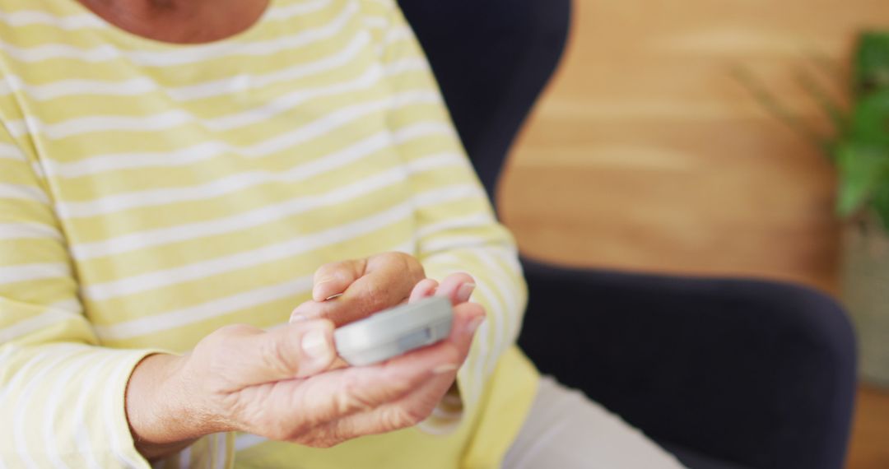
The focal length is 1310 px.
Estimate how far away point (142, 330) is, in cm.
91.8
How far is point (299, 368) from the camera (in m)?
0.718
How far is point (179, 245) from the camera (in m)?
0.944
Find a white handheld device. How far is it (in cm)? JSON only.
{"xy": [395, 332], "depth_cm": 69.2}
